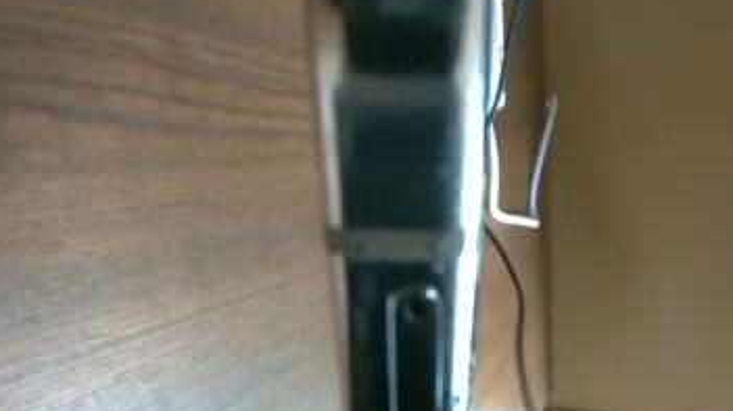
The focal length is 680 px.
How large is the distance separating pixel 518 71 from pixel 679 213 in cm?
28.9

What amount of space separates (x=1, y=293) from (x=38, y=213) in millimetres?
25

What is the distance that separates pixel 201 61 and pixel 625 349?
79.3 cm

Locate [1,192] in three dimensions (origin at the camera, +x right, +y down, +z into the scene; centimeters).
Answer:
(-9.8, -0.3, 19.2)

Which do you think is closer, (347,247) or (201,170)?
(347,247)

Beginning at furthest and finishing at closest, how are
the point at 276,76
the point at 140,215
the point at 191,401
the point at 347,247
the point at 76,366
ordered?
1. the point at 276,76
2. the point at 191,401
3. the point at 140,215
4. the point at 76,366
5. the point at 347,247

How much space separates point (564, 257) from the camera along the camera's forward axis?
3.025ft

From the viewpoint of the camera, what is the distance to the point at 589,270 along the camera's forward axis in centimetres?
90.7

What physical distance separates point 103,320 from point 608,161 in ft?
2.562

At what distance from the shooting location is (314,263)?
0.344 m

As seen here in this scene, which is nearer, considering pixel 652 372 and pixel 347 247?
pixel 347 247

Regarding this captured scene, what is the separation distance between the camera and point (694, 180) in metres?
0.831

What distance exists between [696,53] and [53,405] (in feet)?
2.757

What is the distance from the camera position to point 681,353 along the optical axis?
2.812 ft

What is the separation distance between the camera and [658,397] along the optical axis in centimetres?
87.8

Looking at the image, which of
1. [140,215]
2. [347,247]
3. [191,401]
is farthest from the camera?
[191,401]

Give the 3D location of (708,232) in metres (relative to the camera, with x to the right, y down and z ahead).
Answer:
(0.437, 0.035, 0.827)

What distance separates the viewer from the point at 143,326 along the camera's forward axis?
0.782ft

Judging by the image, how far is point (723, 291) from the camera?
82.4 cm

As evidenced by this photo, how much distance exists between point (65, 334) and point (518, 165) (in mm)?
623

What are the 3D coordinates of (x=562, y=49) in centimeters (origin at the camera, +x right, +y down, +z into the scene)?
(26.8, -21.3, 90.7)

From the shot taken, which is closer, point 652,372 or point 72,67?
point 72,67

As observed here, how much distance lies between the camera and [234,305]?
0.285 m
